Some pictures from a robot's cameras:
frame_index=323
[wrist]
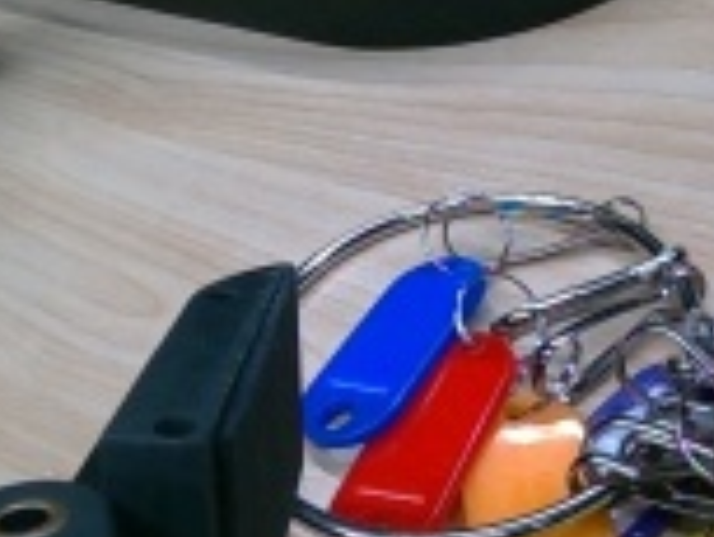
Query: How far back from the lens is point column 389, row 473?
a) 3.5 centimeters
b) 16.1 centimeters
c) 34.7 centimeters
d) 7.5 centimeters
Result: b) 16.1 centimeters
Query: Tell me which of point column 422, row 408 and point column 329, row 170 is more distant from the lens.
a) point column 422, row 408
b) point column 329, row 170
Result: b) point column 329, row 170
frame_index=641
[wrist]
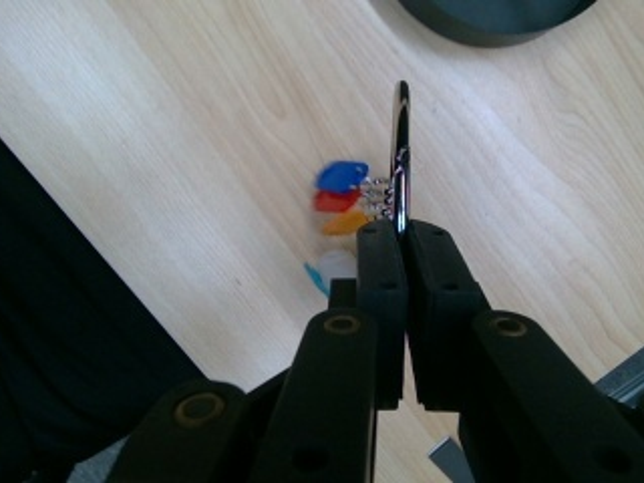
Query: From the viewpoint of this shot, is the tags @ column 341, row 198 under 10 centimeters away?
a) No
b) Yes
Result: a) No
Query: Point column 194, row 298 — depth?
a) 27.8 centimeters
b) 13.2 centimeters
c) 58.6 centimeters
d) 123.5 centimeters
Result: a) 27.8 centimeters
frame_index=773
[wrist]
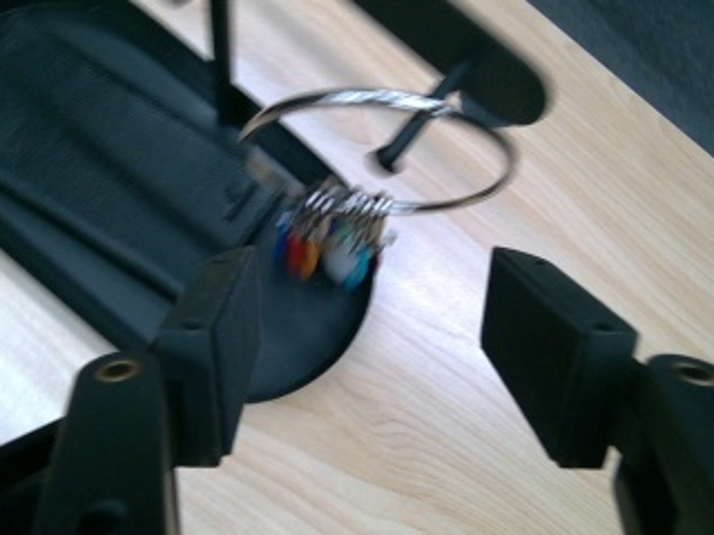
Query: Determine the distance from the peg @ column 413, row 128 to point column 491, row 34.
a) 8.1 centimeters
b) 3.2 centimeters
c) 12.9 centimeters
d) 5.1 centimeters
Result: b) 3.2 centimeters
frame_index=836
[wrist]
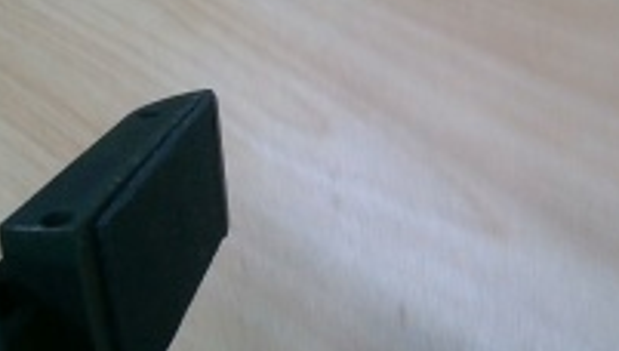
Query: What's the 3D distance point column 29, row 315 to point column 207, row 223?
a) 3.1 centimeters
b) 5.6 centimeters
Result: a) 3.1 centimeters
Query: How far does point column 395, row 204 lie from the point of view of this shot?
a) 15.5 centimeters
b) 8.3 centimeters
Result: a) 15.5 centimeters
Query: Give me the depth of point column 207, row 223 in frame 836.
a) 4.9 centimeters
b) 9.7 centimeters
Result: b) 9.7 centimeters
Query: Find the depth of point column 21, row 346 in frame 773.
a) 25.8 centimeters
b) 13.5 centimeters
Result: a) 25.8 centimeters
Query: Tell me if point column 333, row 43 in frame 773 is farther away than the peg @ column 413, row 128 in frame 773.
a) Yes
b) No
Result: a) Yes
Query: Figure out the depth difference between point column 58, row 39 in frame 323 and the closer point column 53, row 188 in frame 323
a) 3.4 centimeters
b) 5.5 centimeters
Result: b) 5.5 centimeters
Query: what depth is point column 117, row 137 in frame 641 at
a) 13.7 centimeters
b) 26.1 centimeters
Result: b) 26.1 centimeters
